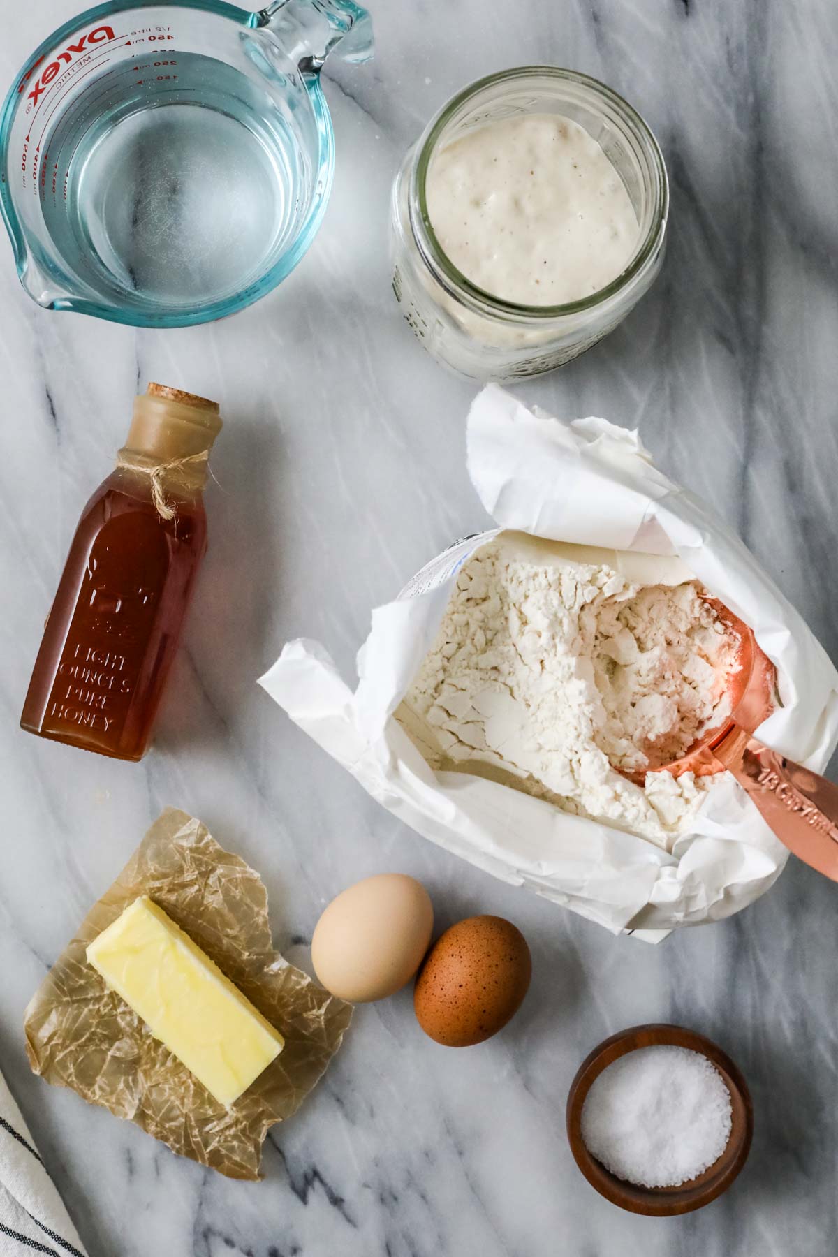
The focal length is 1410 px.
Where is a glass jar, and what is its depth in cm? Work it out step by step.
Position in the image: (480, 312)
Endpoints: (457, 370), (596, 81)
Apparent span = √((596 - 457)² + (370 - 81)²) = 321 px
Real span ≈ 11.6 cm
Depth = focal length · real span / apparent span = 1410 · 11.6 / 321 = 51.0 cm
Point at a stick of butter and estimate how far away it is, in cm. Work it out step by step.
Position in the image: (185, 1001)
Endpoints: (112, 923), (255, 1079)
Apparent span = √((255 - 112)² + (1079 - 923)²) = 212 px
Real span ≈ 8.6 cm
Depth = focal length · real span / apparent span = 1410 · 8.6 / 212 = 57.2 cm
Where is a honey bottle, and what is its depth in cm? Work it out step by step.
Position in the image: (126, 584)
Endpoints: (77, 746), (186, 395)
Apparent span = √((186 - 77)² + (746 - 395)²) = 368 px
Real span ≈ 14.5 cm
Depth = focal length · real span / apparent span = 1410 · 14.5 / 368 = 55.6 cm
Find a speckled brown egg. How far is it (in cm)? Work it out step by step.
Position in the image: (473, 980)
Endpoints: (436, 1041), (509, 922)
Apparent span = √((509 - 436)² + (1041 - 922)²) = 140 px
Real span ≈ 5.5 cm
Depth = focal length · real span / apparent span = 1410 · 5.5 / 140 = 55.4 cm
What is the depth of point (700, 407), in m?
0.591
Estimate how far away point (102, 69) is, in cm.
55.1
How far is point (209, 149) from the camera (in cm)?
56.7
